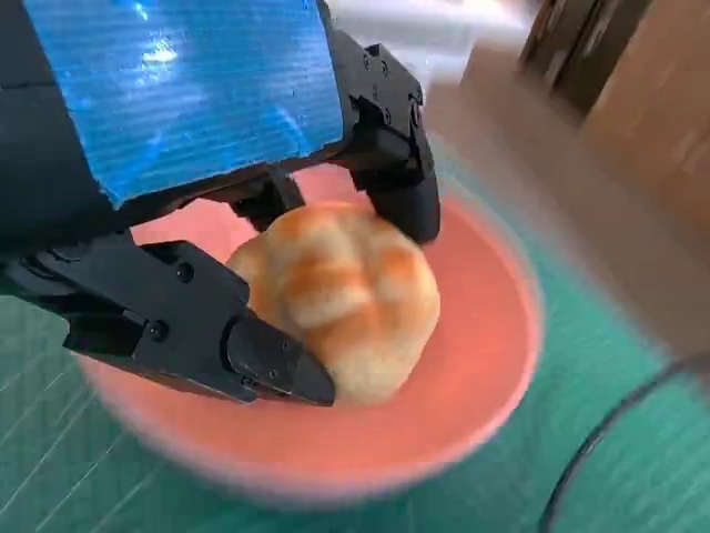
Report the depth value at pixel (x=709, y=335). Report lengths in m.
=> about 1.321 m
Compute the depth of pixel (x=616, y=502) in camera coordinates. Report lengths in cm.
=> about 23.5 cm
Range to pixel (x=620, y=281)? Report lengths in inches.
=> about 57.0 in
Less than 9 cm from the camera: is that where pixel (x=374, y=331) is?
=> no
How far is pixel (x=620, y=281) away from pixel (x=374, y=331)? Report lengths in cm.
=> about 158.3 cm
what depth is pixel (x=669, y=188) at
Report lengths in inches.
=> about 73.2 in
